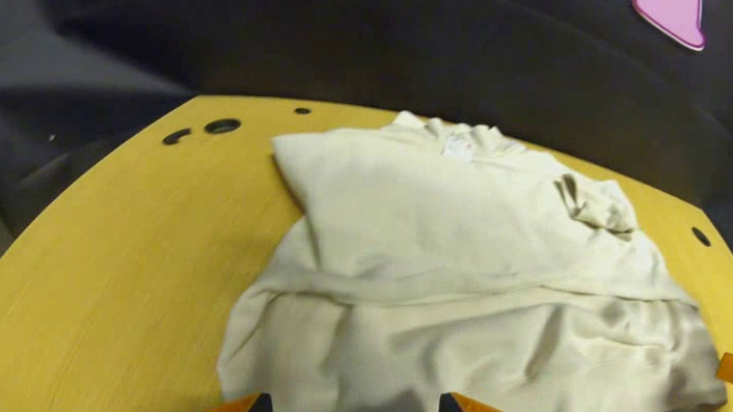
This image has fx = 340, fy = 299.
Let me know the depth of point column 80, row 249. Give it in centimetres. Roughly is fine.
24 centimetres
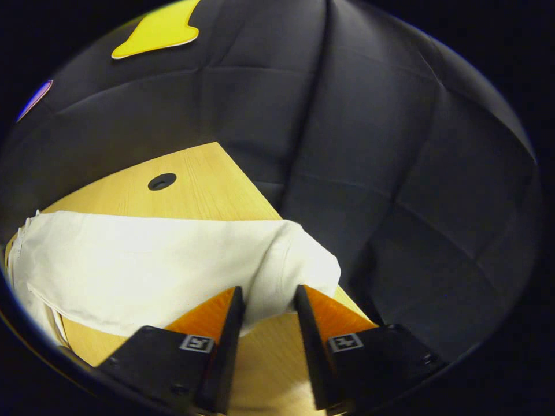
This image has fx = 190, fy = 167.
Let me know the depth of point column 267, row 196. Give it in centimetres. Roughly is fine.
55 centimetres
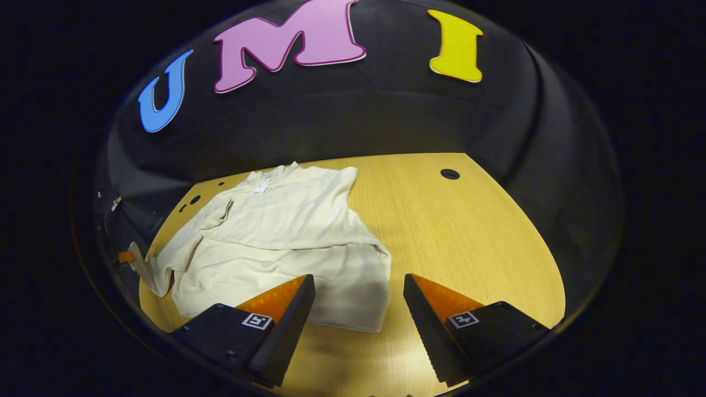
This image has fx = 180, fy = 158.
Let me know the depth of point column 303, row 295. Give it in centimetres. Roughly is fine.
11 centimetres
